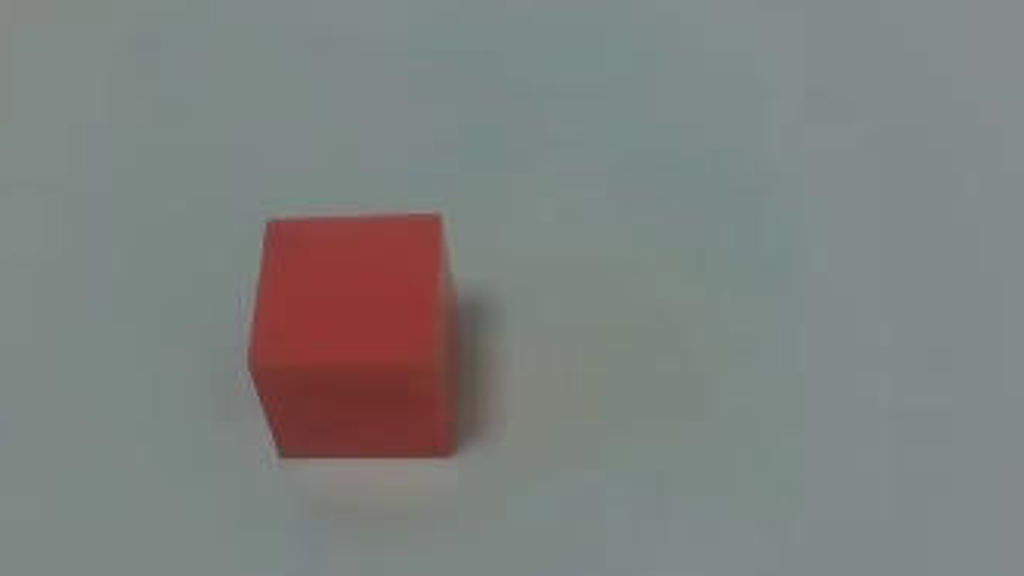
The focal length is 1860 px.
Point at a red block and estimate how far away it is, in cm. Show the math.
Location: (357, 311)
Endpoints: (352, 218), (352, 456)
Apparent span = 456 − 218 = 238 px
Actual span ≈ 5.4 cm
Depth = focal length × actual span ÷ apparent span = 1860 × 5.4 ÷ 238 = 42.2 cm
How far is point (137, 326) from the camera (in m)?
0.455
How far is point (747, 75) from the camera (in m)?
0.483
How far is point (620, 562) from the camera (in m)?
0.398
